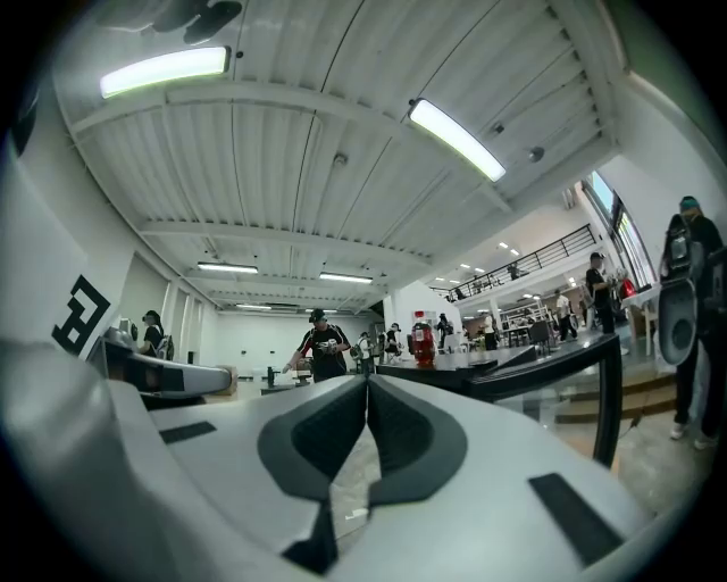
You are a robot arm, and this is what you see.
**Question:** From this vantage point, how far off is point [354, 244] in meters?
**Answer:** About 2.88 m

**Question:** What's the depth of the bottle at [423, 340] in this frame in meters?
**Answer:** About 0.48 m

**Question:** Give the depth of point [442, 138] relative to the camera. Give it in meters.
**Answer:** About 1.03 m

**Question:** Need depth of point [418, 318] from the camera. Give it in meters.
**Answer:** About 0.52 m

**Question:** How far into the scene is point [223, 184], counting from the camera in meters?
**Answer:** About 1.44 m

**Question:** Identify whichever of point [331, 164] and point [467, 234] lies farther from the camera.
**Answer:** Point [467, 234]

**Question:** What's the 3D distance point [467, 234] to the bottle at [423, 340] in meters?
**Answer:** About 2.96 m

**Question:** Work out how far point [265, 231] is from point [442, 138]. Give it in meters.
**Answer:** About 2.46 m

